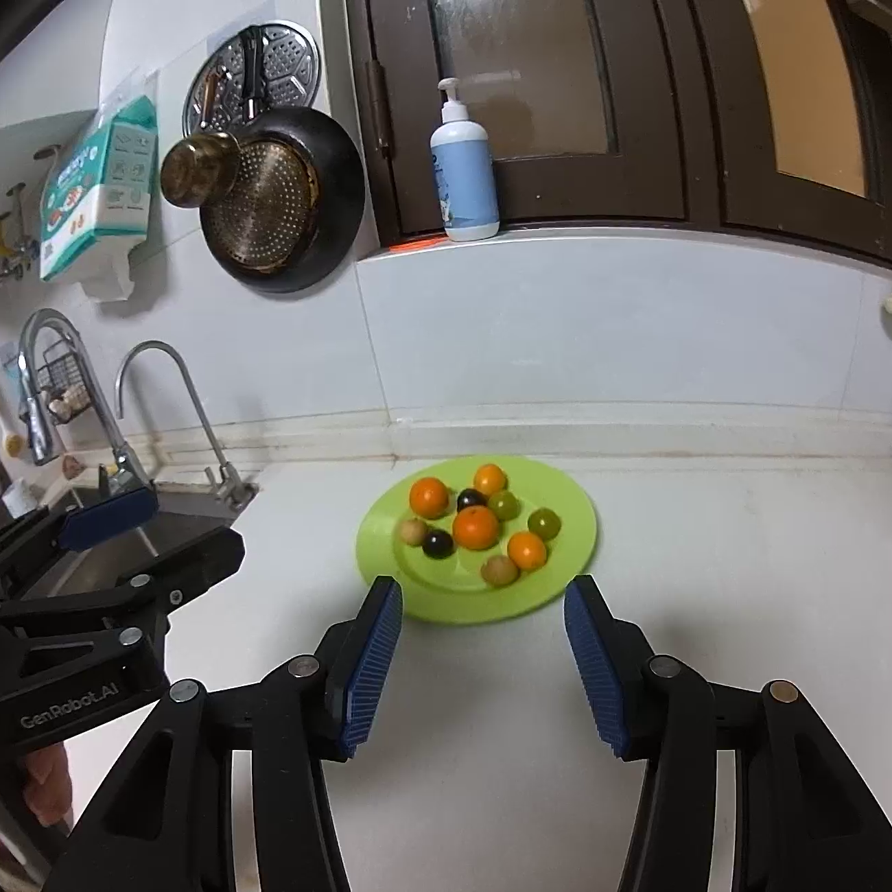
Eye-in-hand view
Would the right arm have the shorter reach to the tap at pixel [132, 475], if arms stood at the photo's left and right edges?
no

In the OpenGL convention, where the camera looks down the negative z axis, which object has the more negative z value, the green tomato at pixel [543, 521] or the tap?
the tap

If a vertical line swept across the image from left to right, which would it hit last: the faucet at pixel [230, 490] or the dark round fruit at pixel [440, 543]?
the dark round fruit

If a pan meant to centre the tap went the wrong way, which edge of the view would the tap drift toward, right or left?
left

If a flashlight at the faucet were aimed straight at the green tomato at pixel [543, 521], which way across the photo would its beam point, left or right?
right

